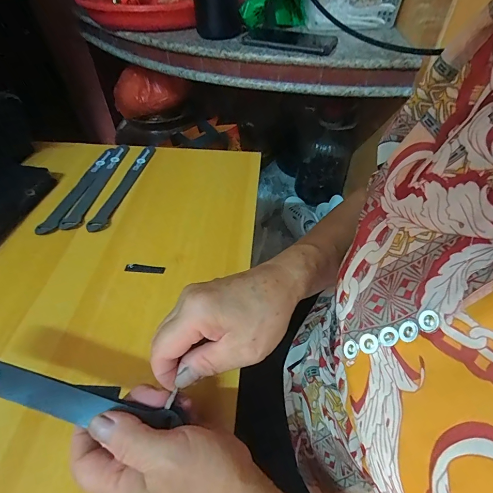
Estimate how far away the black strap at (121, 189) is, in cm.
46.6
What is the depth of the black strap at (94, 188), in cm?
47.0
